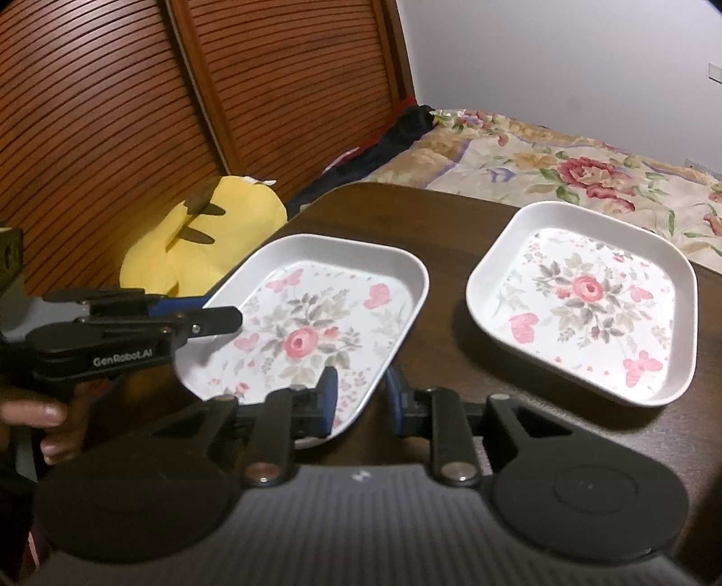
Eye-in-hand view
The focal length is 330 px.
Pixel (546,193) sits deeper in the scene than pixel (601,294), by 557 mm.
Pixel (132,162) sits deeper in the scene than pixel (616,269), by 340 mm.
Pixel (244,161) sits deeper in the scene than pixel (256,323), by 511 mm.
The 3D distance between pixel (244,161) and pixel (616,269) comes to 770 mm.
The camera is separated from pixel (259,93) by 671 mm.
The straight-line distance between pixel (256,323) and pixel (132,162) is 599 mm.
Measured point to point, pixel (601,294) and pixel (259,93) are 807 mm apart.
